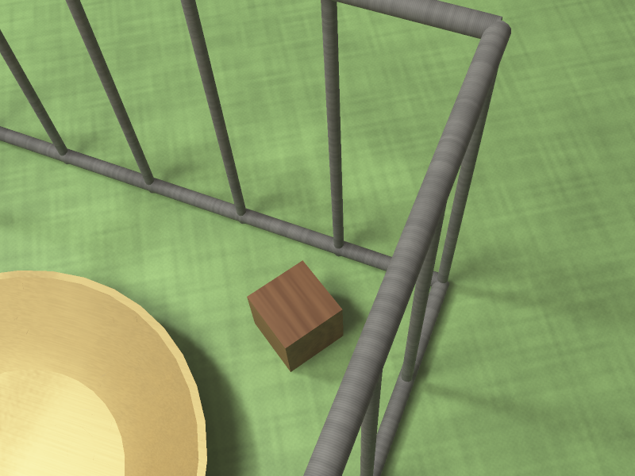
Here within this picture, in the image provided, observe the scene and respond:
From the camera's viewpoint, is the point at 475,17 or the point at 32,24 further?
the point at 32,24

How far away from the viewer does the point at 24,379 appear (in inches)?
12.05

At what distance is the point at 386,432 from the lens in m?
0.286

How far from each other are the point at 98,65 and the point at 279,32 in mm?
142

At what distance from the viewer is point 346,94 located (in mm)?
376

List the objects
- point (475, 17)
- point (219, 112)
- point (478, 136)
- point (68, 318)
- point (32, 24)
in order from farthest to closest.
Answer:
point (32, 24) > point (68, 318) > point (219, 112) > point (478, 136) > point (475, 17)

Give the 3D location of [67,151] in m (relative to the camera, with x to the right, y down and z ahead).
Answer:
(-0.117, -0.041, 0.356)

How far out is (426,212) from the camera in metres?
0.163

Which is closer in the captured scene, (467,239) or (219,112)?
(219,112)

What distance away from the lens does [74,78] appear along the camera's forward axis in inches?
15.30

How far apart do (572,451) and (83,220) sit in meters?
0.229

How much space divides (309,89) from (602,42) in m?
0.150

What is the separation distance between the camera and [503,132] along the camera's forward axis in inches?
14.19

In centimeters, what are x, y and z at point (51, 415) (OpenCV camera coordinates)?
(-10.4, 7.0, 29.8)

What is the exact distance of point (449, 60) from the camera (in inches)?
15.10

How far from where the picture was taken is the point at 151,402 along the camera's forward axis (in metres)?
0.290

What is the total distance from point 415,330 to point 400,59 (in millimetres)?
182
